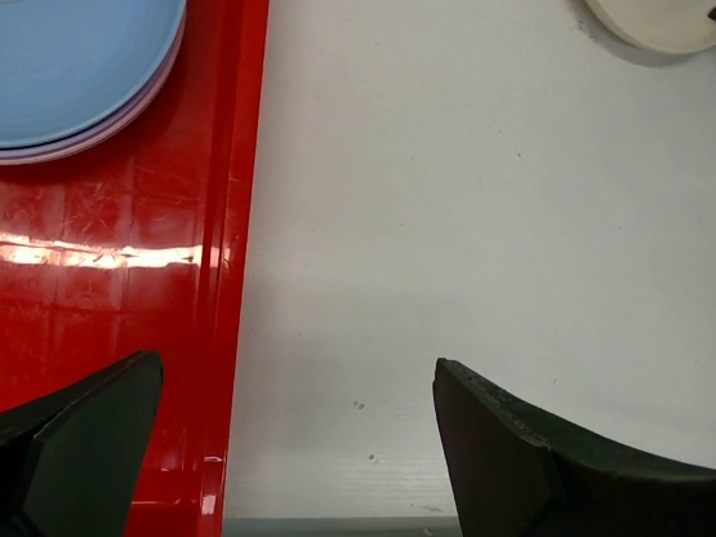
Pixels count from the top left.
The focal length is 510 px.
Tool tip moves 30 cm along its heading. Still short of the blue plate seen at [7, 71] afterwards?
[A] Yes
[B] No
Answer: [B]
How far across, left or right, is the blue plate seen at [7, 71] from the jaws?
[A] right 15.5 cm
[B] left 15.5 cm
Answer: [B]
